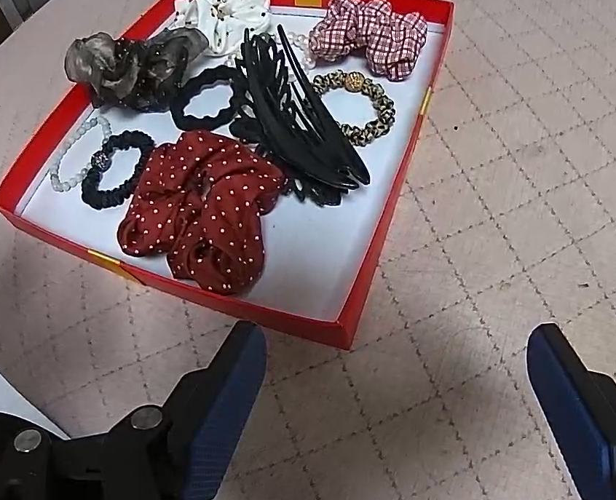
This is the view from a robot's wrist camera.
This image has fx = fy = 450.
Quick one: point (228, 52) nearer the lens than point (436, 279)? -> nope
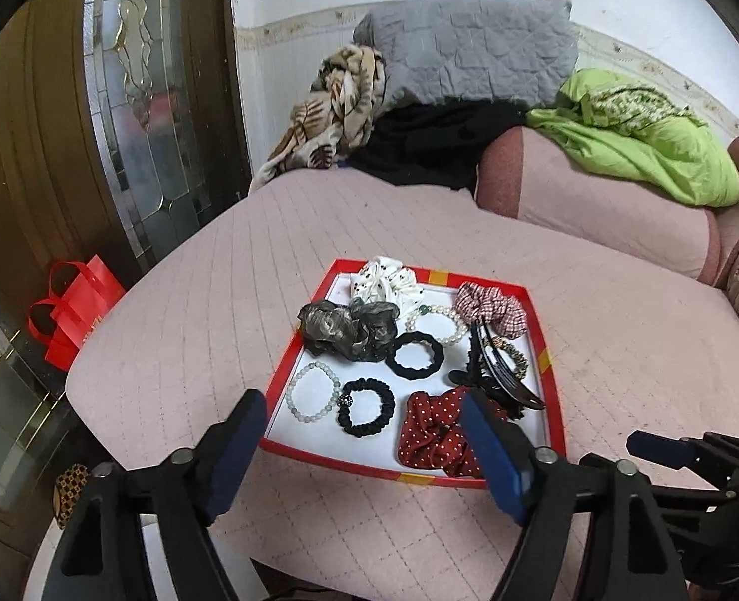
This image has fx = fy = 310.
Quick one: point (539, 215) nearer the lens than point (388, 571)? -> nope
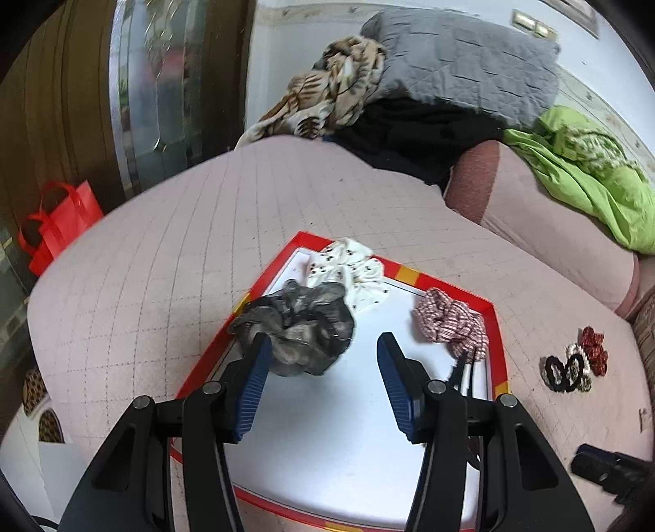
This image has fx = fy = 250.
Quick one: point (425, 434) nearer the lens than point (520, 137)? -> yep
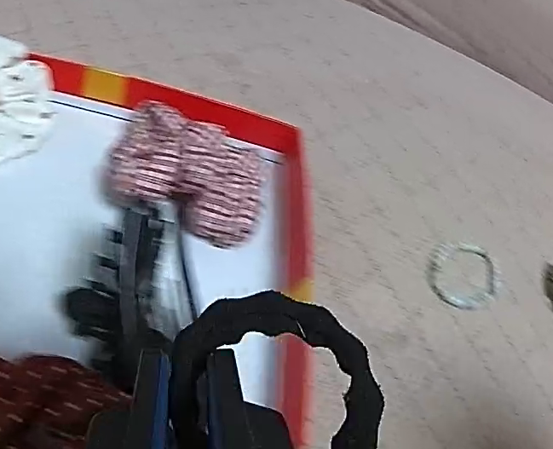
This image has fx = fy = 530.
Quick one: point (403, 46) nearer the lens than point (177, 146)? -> nope
